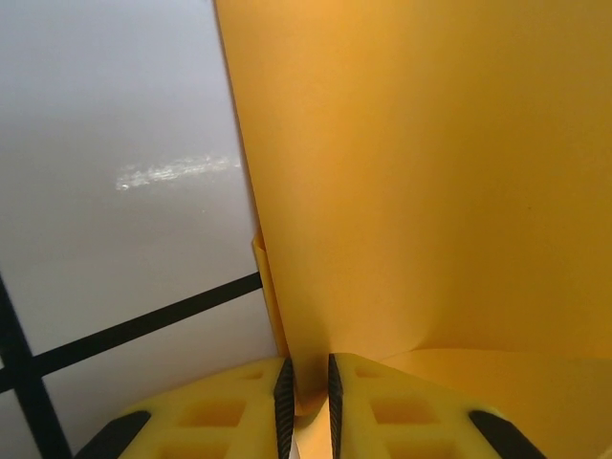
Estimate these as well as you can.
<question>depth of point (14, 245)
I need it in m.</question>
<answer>Somewhere near 0.058 m.</answer>
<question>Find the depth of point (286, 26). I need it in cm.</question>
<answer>It's about 7.4 cm away.</answer>
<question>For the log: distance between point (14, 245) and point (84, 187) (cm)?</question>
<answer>~1.3 cm</answer>
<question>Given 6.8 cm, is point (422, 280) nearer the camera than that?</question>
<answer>No</answer>
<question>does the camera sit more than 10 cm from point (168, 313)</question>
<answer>No</answer>
